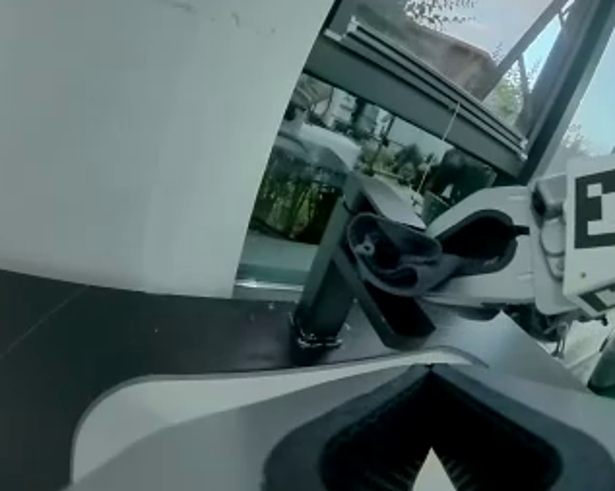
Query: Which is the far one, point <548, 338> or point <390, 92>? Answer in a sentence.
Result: Point <548, 338> is deeper.
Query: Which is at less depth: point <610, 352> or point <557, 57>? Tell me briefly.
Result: Point <557, 57>.
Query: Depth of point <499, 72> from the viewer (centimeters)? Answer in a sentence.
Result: Point <499, 72> sits about 60.5cm away.
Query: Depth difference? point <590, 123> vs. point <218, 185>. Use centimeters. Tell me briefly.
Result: Around 47.9cm deeper.
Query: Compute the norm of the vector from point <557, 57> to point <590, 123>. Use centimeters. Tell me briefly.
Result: Approximately 49.2cm.
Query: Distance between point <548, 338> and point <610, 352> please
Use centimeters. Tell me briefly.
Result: roughly 54.2cm
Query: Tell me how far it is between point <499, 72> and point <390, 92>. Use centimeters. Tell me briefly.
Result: Estimated: 37.5cm.
